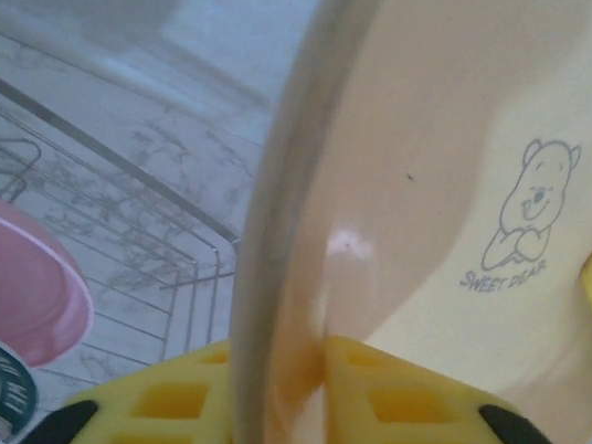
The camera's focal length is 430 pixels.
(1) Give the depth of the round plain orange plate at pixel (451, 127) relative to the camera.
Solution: approx. 10.4 cm
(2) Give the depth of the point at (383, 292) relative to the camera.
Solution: approx. 11.0 cm
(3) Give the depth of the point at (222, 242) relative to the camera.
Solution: approx. 62.7 cm
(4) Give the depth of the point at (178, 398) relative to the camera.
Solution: approx. 7.1 cm
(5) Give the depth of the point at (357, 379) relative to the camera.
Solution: approx. 7.2 cm
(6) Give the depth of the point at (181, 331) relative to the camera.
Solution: approx. 51.0 cm
